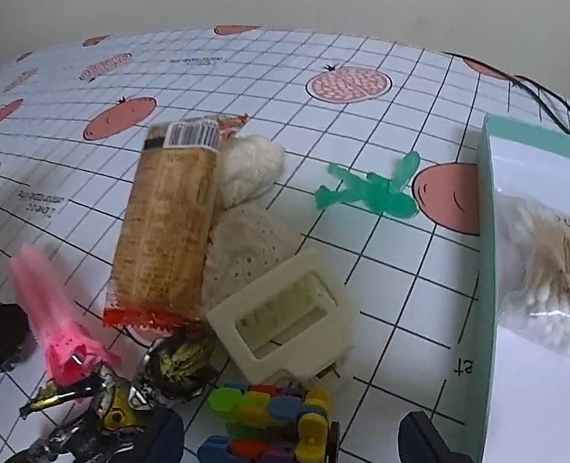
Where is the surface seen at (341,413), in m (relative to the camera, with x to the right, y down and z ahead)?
(0.022, 0.070, 0.135)

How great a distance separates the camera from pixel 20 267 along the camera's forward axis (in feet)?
0.589

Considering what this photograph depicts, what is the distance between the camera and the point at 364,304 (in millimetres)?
165

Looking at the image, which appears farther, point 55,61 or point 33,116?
point 55,61

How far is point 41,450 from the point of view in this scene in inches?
4.25

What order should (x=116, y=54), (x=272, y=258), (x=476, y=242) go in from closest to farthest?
(x=272, y=258) < (x=476, y=242) < (x=116, y=54)

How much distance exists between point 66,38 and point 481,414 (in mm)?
942

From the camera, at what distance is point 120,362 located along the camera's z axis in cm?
15.9

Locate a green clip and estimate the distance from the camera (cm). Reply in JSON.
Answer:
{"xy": [371, 191], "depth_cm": 19.9}

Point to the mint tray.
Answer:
[480,260]

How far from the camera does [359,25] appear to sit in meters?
0.425

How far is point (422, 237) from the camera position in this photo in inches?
7.34

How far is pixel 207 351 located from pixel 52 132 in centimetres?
32.2

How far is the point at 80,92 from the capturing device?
38.4 centimetres

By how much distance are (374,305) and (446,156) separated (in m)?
0.121

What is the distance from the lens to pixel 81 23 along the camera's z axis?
2.058 feet

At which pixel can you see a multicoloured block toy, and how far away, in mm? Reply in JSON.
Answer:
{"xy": [271, 440], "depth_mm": 104}

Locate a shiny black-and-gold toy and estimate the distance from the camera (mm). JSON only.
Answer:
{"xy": [106, 415], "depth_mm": 114}

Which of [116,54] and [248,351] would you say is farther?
[116,54]

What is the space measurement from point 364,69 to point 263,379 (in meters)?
0.281

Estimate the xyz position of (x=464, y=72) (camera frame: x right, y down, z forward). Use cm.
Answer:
(15.9, -15.3, 30.3)

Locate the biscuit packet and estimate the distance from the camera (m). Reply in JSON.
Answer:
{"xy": [169, 216], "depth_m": 0.148}
